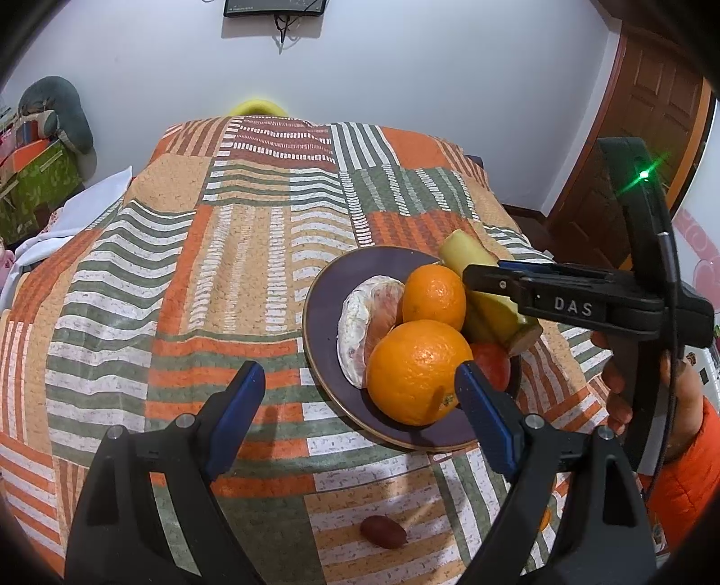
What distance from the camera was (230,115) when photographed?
92.6 centimetres

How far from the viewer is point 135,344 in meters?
0.15

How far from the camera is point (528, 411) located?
0.20 m

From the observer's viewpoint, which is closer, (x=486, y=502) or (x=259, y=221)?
(x=486, y=502)

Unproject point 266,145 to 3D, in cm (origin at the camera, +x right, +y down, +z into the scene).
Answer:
(-15.6, -23.9, 39.3)

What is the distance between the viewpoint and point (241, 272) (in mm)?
239

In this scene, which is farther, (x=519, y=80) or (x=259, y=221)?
(x=519, y=80)

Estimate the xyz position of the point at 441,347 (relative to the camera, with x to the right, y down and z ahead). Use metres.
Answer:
(0.044, 0.031, 0.144)

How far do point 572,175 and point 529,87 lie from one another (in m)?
0.79

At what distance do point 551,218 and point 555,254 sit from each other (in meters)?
0.39

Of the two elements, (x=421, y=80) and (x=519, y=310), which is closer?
(x=519, y=310)

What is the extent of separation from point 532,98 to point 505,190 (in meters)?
0.71

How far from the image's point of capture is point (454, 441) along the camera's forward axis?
0.520 feet

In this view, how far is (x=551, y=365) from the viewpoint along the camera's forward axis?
0.24 m

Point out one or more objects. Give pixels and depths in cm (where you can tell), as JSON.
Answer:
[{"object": "bedspread", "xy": [180, 293], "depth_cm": 19.5}, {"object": "wooden door", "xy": [638, 117]}, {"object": "dark purple plate", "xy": [324, 288], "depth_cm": 21.6}, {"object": "red tomato", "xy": [492, 365], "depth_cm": 17.2}, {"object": "grey cushion", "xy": [54, 113]}, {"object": "peeled citrus", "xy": [364, 324], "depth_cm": 19.1}]

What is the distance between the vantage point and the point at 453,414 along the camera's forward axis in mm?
183

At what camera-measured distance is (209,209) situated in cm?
28.6

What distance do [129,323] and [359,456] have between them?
203 mm
